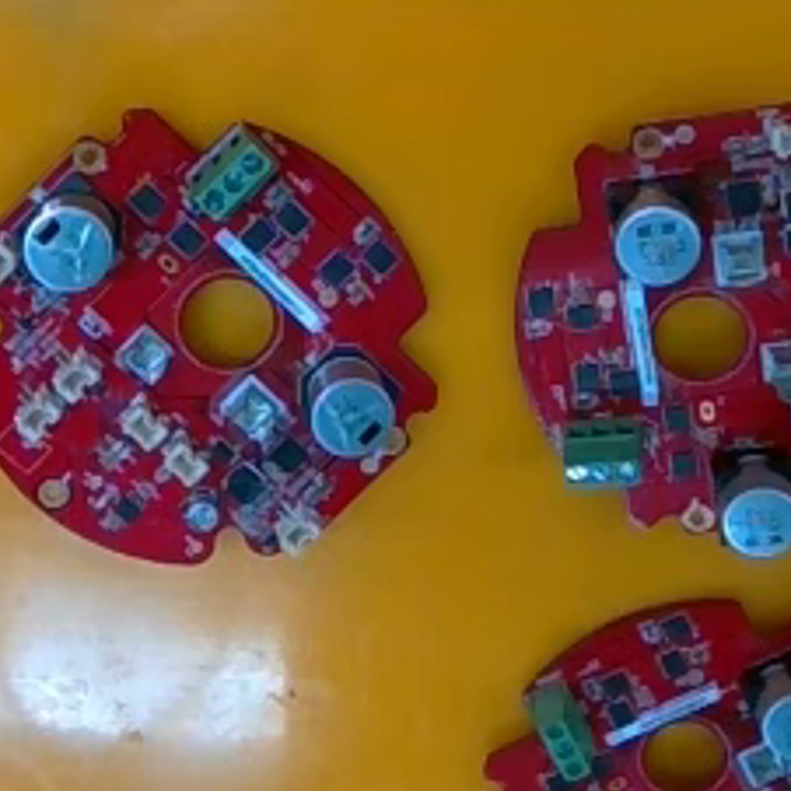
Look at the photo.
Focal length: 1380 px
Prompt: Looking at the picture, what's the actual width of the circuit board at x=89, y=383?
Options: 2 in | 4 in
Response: 4 in

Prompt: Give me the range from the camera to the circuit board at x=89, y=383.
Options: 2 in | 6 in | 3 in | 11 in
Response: 11 in

